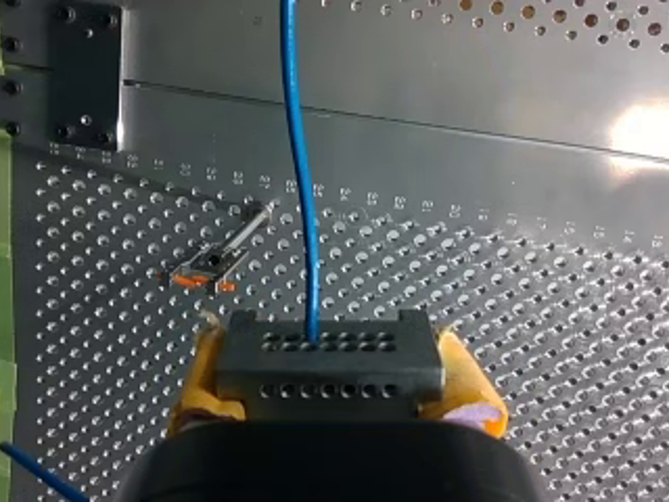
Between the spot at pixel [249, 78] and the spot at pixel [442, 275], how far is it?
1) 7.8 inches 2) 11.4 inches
1) 7.8 inches

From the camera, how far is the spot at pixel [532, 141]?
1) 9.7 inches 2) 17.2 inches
2) 17.2 inches

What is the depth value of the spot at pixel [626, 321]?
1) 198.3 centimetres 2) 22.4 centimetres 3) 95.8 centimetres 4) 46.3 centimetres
4) 46.3 centimetres

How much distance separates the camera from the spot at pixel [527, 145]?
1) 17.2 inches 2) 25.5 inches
1) 17.2 inches

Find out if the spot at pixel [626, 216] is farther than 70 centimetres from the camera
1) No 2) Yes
1) No

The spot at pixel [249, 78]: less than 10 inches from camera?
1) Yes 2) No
2) No

